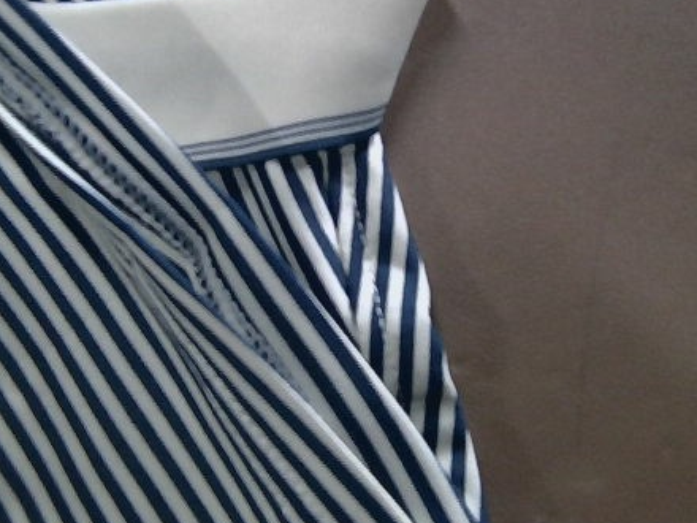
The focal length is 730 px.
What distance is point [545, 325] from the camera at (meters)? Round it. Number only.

0.15

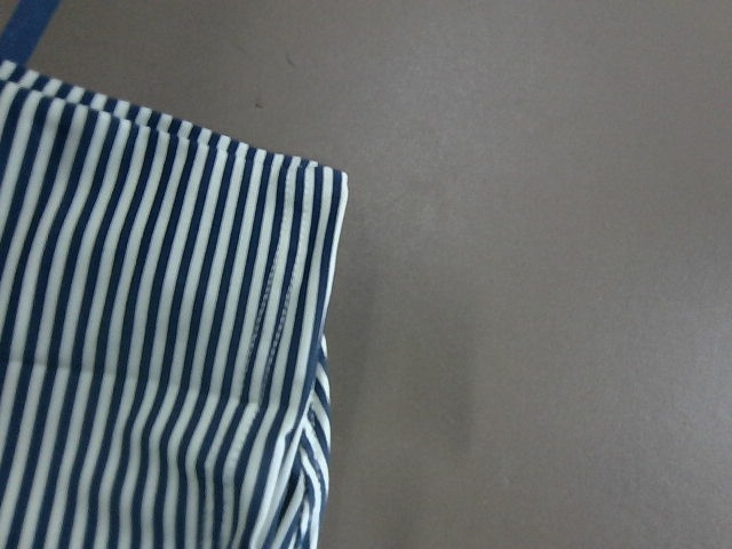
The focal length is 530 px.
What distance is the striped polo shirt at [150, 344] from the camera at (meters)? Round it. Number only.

0.16

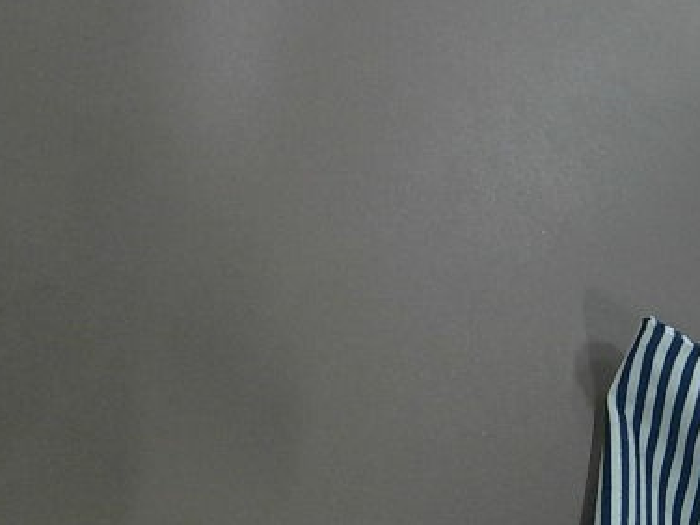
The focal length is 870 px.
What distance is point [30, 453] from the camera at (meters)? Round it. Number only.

0.22

